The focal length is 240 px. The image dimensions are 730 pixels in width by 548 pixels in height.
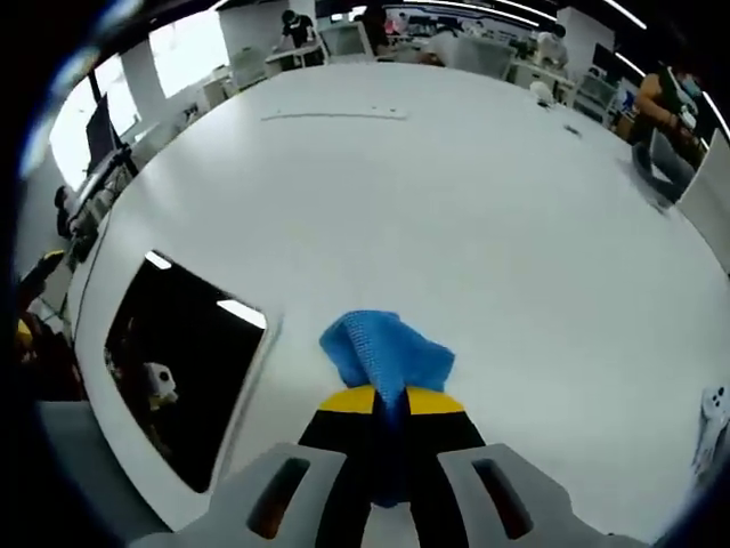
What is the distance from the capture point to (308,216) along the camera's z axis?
0.663ft

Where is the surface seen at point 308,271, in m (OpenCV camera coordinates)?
(-0.053, -0.006, 0.173)

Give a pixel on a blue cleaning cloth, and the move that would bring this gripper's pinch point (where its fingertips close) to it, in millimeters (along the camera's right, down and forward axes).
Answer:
(386,352), offset (-9, -21, -19)

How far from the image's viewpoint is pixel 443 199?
208mm

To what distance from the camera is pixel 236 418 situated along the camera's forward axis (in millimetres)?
116

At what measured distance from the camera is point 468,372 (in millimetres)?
132

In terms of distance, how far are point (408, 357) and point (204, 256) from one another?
20.6 cm

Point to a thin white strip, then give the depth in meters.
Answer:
(333, 114), 0.330 meters

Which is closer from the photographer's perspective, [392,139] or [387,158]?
[387,158]

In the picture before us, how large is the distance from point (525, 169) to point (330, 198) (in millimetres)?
239

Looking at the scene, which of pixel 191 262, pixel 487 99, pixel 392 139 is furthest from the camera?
pixel 487 99

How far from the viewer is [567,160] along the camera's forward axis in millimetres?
269

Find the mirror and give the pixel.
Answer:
(171, 367)

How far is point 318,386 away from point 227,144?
0.431 m

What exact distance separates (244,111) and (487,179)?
594 millimetres

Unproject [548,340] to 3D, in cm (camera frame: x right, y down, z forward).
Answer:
(12.0, 4.4, 13.8)

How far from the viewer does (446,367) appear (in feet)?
0.394

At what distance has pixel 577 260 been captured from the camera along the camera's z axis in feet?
0.560

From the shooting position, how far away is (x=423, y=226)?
19.1 centimetres

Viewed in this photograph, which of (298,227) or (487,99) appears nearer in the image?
(298,227)
